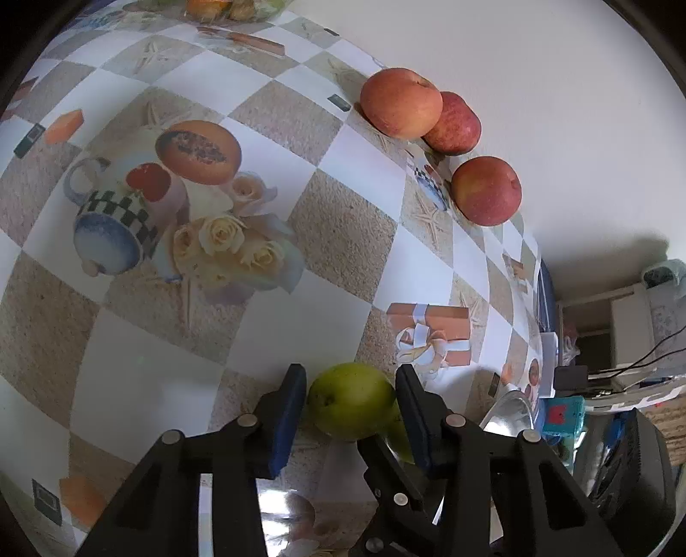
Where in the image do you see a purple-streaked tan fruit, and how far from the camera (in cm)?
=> I can't answer that: there isn't a purple-streaked tan fruit in the photo.
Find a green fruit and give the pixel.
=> (352, 400)
